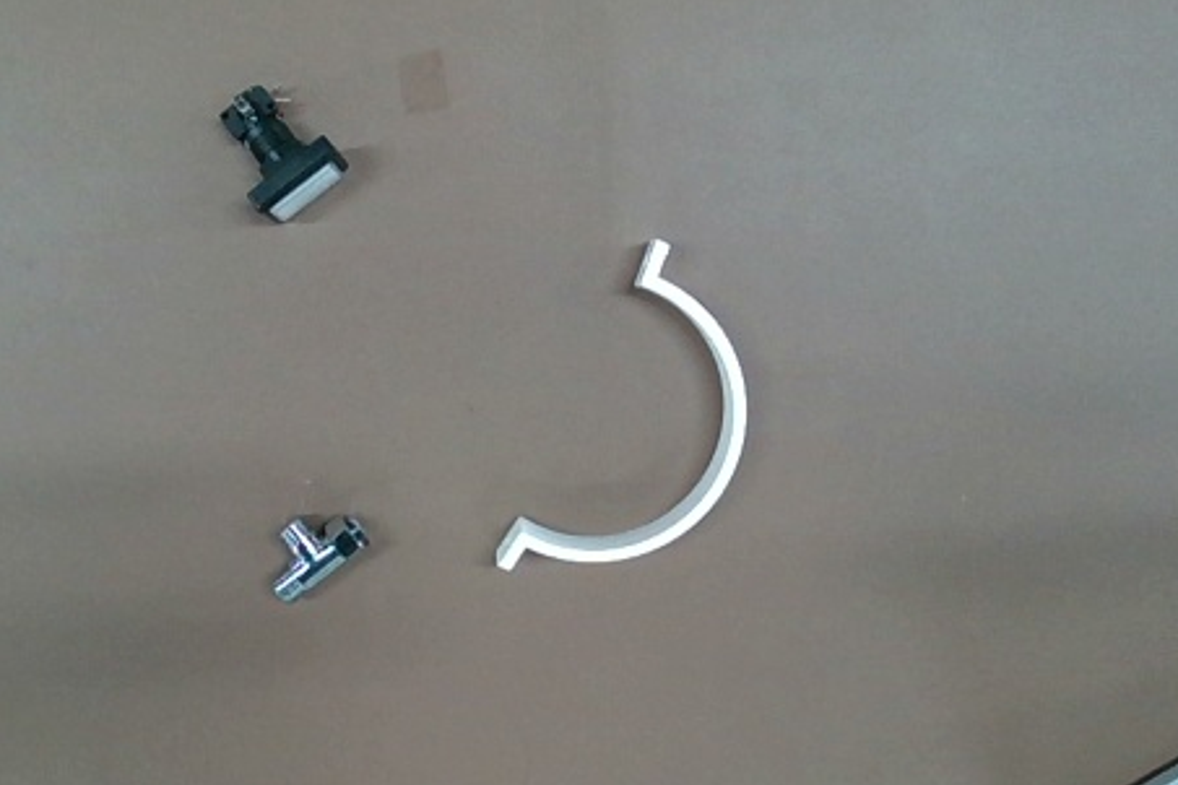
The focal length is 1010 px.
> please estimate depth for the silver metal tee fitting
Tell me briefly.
I'd say 554 millimeters.
